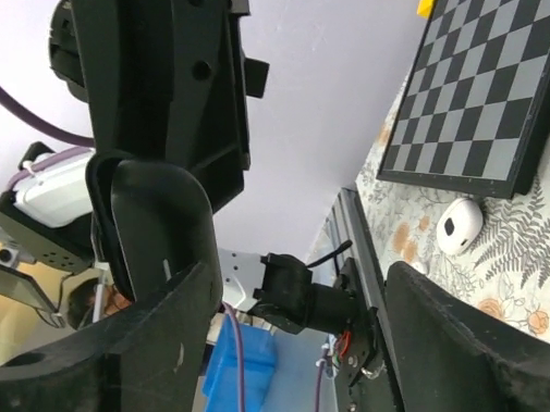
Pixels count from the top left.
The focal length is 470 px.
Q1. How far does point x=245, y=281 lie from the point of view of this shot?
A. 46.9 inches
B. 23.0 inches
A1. B

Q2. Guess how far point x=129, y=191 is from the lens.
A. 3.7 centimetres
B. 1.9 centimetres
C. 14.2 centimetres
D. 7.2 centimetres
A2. C

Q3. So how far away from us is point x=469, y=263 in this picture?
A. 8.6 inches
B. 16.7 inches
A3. B

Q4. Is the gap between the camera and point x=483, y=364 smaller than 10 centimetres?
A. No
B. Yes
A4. B

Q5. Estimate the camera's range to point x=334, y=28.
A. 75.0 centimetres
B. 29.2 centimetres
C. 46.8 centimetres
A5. A

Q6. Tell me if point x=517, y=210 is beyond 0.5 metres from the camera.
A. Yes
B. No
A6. B

